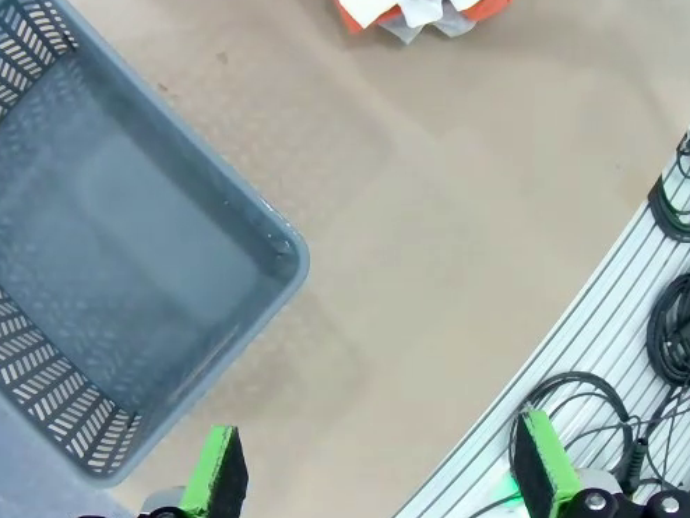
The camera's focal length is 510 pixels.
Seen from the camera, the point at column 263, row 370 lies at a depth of 43.2 cm.
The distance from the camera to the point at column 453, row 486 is 62.1 cm.
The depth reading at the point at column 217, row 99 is 41.7 cm.
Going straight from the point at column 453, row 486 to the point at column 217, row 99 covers 55.2 cm.
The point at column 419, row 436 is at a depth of 45.9 cm.
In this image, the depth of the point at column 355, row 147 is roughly 44.0 cm.
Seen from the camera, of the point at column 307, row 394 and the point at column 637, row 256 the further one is the point at column 637, row 256.
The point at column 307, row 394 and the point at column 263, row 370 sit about 4.5 cm from each other.
